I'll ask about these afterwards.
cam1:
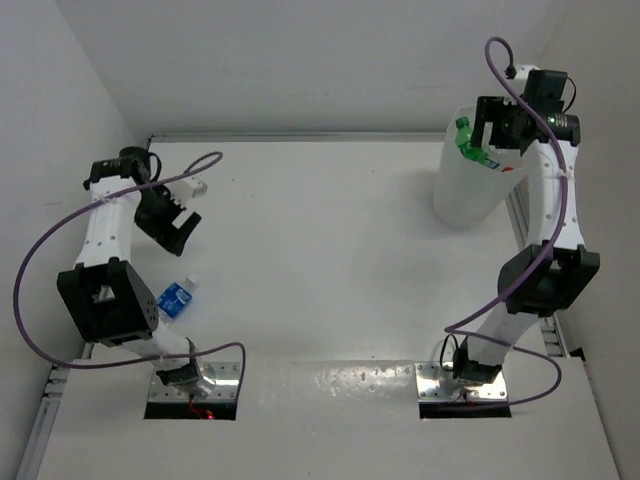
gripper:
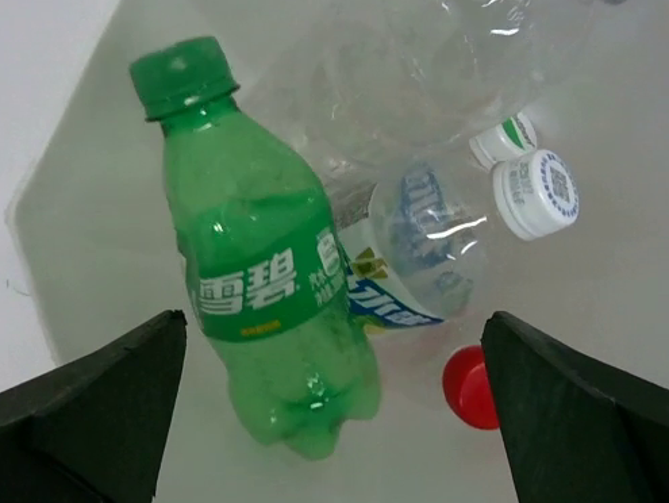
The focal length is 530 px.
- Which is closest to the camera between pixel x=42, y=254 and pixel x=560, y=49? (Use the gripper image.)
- pixel x=42, y=254
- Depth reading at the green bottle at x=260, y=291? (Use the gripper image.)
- 17.7 cm
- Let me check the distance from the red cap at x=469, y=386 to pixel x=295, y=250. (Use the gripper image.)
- 9.0 cm
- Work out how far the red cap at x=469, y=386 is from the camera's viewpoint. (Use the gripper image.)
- 20.9 cm
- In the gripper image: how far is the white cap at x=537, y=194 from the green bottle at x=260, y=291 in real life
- 10.0 cm
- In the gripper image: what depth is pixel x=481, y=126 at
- 22.5 cm
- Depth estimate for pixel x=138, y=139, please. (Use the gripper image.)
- 17.9 cm
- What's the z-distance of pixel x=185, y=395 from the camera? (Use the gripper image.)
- 19.8 cm
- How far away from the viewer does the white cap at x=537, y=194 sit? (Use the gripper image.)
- 18.1 cm
